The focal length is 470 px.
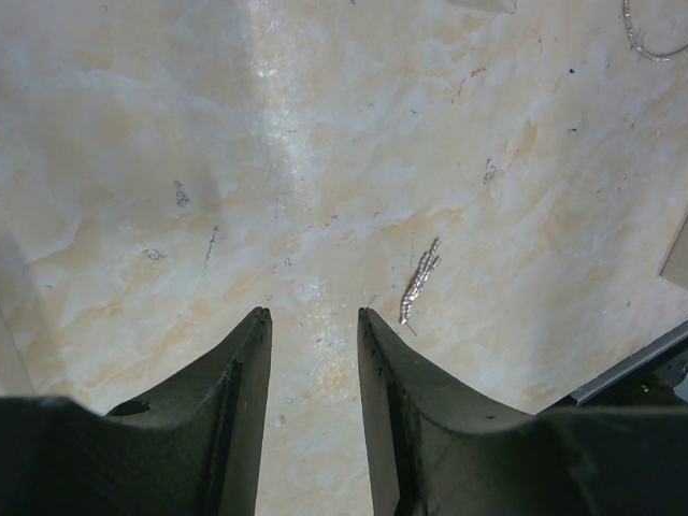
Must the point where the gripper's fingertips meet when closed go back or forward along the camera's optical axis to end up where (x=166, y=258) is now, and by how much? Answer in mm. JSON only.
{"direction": "forward", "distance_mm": 25}

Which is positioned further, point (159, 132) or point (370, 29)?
point (370, 29)

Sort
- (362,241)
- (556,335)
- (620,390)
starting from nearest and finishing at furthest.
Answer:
1. (362,241)
2. (556,335)
3. (620,390)

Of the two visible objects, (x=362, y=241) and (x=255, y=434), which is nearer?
(x=255, y=434)

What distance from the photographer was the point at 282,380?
0.239m

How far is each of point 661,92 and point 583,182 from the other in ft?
0.217

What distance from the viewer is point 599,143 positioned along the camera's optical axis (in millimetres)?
275

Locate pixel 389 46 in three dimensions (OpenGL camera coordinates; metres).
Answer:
(0.017, 0.081, -0.179)

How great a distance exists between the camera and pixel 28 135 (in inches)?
5.20

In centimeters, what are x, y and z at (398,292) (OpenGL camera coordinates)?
(2.8, -1.9, -25.1)

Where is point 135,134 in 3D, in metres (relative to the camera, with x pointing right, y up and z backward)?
(-0.068, 0.040, -0.147)

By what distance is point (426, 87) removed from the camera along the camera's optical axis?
0.644 feet

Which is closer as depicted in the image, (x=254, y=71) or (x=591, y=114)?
(x=254, y=71)

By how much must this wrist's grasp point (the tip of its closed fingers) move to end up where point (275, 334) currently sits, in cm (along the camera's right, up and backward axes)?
(-2.3, -1.7, -7.2)

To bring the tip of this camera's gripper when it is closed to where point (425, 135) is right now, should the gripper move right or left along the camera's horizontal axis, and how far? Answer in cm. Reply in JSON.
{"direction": "right", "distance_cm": 4.6}

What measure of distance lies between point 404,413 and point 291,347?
0.164 metres

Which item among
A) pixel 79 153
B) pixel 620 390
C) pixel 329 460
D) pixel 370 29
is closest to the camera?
pixel 79 153

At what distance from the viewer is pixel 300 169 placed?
18.4cm

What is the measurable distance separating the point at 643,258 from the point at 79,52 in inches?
15.77

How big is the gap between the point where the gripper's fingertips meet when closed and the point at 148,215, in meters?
0.071

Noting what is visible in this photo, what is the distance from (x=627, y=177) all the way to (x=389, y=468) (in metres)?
0.296

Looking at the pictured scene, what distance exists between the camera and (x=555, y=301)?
0.340 meters

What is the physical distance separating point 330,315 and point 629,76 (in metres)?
0.206

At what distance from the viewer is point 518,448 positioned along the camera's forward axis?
40mm

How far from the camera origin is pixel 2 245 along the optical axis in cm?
14.2

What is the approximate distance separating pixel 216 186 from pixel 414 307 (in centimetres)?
13.9

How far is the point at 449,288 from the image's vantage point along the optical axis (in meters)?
0.272
